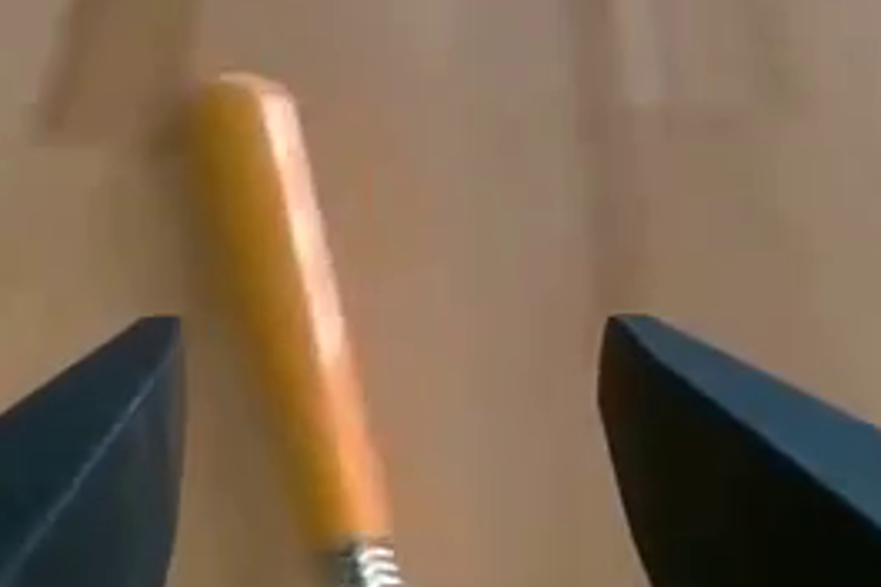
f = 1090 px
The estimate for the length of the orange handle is 9.6 centimetres.
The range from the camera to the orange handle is 22.3 centimetres.
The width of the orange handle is 1.9 centimetres.
